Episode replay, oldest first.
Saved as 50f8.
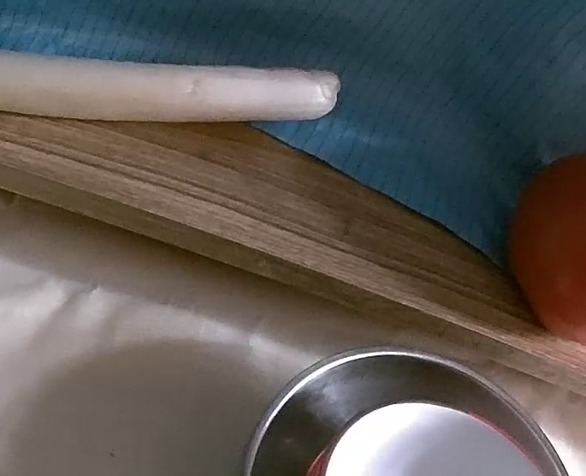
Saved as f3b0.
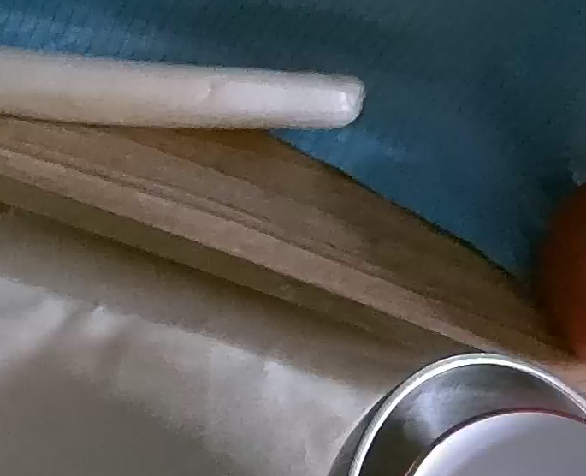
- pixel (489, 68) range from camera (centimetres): 21.4
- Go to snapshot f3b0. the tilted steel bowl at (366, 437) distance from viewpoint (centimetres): 14.3
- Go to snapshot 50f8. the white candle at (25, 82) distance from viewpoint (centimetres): 19.4
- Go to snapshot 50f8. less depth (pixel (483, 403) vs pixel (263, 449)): pixel (263, 449)
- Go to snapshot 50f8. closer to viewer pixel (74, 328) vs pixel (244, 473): pixel (244, 473)
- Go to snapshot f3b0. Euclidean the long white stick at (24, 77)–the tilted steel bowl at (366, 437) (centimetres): 13.8
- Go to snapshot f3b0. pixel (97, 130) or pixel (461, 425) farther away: pixel (97, 130)
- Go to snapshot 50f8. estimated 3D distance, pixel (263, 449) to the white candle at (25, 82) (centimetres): 13.9
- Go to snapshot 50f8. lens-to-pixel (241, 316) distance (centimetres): 25.1
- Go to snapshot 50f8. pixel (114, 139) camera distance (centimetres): 21.1
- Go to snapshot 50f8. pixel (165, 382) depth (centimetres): 22.6
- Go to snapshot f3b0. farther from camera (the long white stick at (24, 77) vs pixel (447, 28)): pixel (447, 28)
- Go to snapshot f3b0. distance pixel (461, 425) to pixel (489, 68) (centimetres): 12.7
